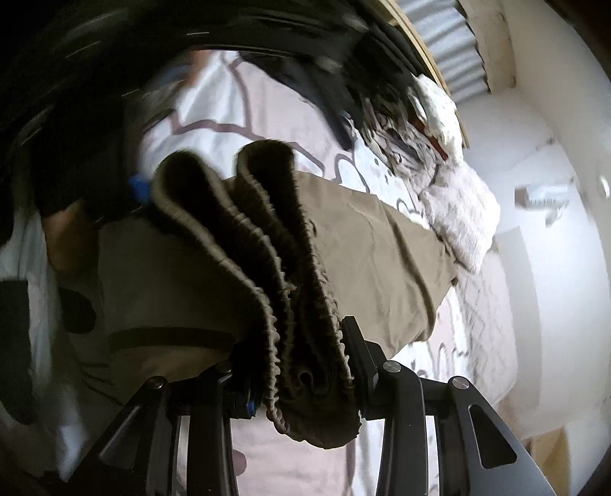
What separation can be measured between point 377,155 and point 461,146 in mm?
237

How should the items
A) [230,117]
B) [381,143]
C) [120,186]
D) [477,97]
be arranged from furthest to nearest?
[477,97], [381,143], [230,117], [120,186]

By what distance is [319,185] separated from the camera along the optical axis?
9.94 inches

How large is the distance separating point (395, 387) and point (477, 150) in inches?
63.57

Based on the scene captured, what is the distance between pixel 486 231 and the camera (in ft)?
2.27

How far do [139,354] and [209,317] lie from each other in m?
0.05

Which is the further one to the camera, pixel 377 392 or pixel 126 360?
pixel 126 360

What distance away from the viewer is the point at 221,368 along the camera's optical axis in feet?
0.24

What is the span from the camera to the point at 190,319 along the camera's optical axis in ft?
0.40

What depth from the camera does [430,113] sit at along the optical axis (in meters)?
0.43

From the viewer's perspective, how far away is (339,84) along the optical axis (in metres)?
0.31

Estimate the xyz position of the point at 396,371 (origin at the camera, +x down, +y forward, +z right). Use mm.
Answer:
(38, 69, 29)

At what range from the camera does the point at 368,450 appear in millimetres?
205

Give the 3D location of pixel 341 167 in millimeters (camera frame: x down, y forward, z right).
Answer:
(-144, 348, 50)

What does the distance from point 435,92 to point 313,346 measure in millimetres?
704

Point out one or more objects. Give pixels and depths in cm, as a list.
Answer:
- fluffy white pillow (462, 214): 68.1 cm

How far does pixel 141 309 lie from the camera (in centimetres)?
10.7

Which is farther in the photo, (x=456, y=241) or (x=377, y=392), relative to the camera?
(x=456, y=241)
